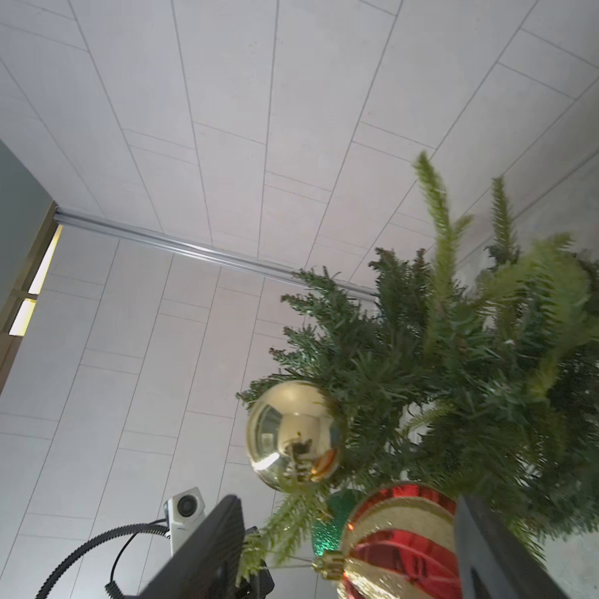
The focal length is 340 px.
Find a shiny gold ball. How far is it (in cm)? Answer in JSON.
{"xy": [294, 431], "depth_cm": 17.8}
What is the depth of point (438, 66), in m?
0.412
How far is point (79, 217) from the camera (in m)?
0.813
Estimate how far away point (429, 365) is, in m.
0.236
